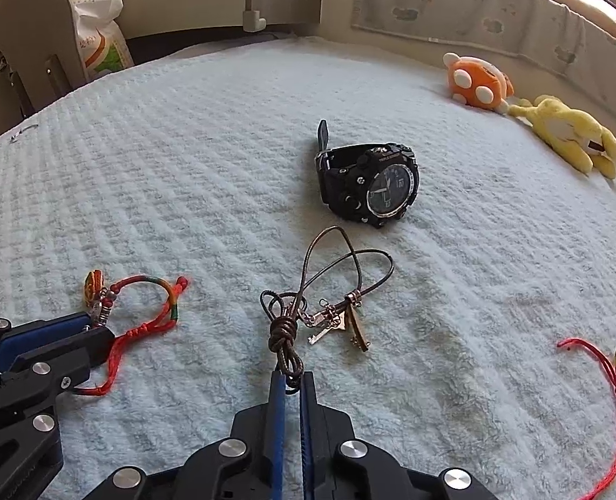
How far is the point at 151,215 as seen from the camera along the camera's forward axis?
0.200m

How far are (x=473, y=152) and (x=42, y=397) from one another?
1.371 ft

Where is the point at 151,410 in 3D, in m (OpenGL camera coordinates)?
(-0.062, -0.062, -0.110)

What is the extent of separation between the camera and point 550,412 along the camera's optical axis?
0.118m

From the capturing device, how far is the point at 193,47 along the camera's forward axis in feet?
2.345

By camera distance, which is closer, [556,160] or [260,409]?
[260,409]

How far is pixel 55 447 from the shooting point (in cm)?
6.2

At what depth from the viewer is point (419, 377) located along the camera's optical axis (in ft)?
0.429

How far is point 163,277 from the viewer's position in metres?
0.163

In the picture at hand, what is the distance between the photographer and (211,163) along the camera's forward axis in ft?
0.838

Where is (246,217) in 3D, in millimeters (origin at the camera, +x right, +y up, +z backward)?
(-38, 21, -206)

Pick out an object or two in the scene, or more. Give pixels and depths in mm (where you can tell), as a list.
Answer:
- black watch (369, 185): 194 mm
- brown cord necklace (325, 285)

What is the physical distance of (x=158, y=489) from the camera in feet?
0.189

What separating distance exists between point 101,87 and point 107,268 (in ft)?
1.655

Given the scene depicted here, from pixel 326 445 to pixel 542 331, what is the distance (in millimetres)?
158

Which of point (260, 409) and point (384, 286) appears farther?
point (384, 286)

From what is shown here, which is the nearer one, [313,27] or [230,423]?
[230,423]

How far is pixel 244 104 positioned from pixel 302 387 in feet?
1.139
